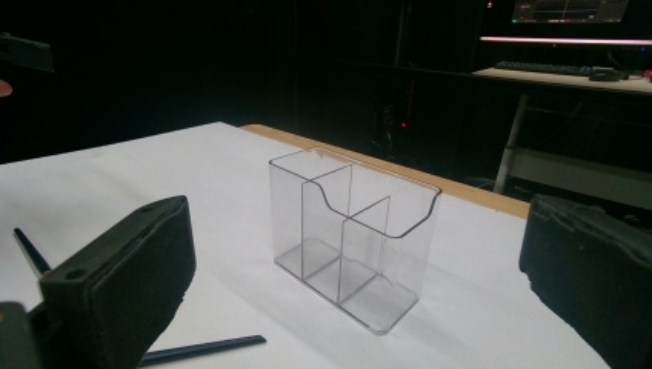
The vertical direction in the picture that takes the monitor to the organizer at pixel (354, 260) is down.
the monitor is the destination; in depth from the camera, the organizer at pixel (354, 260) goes farther
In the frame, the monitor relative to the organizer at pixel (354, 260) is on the right.
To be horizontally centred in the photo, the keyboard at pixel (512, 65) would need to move left.
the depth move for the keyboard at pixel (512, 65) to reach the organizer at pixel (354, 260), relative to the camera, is closer
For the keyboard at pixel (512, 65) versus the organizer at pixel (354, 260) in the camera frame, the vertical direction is up.
